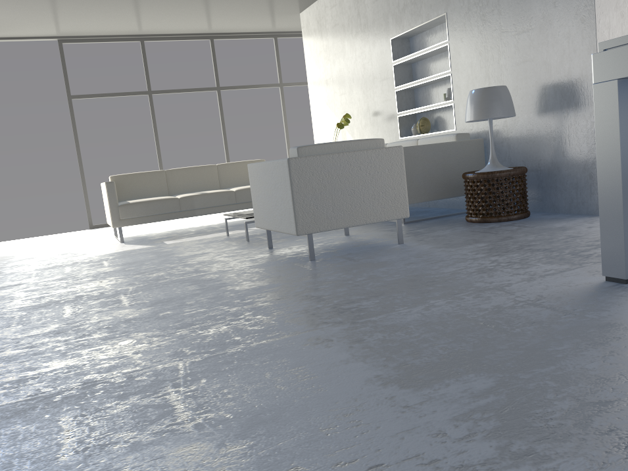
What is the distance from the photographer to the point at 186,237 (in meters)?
5.40

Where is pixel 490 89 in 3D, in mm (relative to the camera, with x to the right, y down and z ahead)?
(1209, -995, 3980)

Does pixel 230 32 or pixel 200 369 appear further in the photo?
pixel 230 32

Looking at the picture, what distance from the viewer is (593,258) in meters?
2.55

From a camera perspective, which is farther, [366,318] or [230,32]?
[230,32]

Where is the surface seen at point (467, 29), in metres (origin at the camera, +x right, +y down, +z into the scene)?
(1.24, -1.67, 4.72)

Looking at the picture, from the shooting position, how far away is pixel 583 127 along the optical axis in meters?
3.82

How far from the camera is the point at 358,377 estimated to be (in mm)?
1491

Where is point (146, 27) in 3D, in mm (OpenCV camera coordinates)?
(-2154, -2675, 7578)

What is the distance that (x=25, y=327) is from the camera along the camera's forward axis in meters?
2.50

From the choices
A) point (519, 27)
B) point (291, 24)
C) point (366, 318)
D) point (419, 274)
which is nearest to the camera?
point (366, 318)

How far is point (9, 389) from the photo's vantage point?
1.72 metres

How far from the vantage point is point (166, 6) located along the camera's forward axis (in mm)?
6745

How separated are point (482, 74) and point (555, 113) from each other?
83 cm

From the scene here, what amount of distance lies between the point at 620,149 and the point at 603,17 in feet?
6.86

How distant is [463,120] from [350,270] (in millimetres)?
2562

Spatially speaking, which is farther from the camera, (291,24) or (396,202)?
(291,24)

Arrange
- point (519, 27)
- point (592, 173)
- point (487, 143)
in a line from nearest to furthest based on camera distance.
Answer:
1. point (592, 173)
2. point (519, 27)
3. point (487, 143)

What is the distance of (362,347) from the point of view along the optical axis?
5.64 feet

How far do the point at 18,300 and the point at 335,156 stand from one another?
1903 mm

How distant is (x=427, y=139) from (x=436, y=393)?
398 cm

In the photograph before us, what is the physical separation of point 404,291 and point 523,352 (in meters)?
0.84

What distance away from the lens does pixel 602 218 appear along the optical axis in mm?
2112
